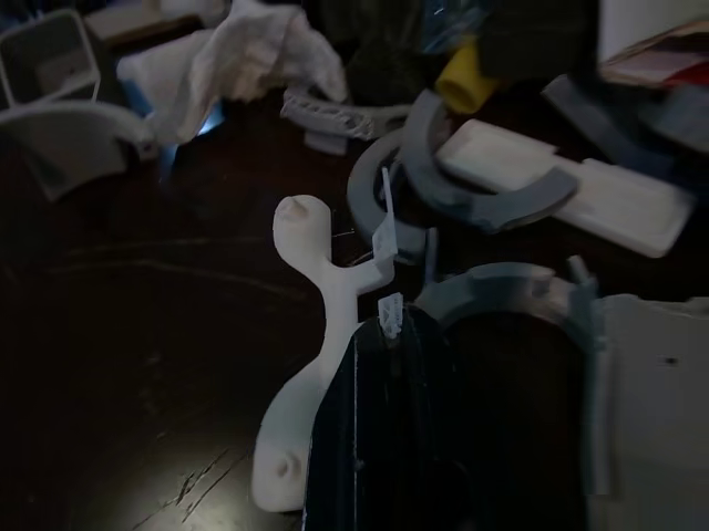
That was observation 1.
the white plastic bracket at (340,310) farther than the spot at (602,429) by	3.4 cm
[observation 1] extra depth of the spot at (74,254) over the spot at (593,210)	5.0 cm
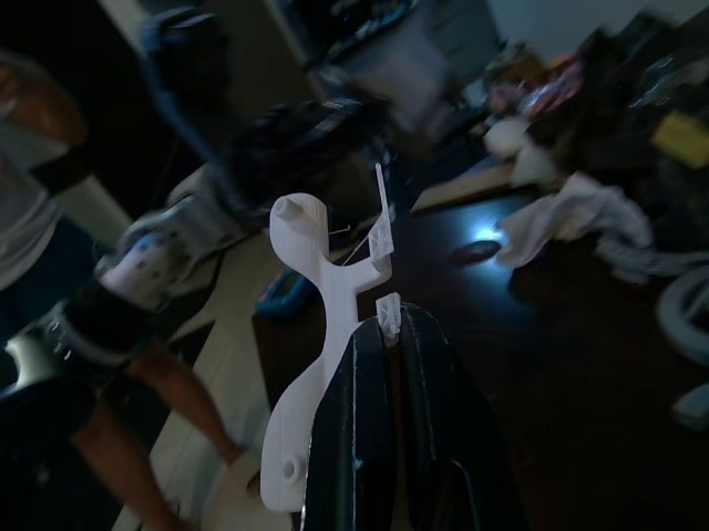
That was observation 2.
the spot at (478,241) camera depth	42.4 cm
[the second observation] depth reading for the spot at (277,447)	11.3 cm
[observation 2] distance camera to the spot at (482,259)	38.9 cm
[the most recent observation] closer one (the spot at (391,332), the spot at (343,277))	the spot at (391,332)
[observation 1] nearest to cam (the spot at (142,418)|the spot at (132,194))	the spot at (142,418)
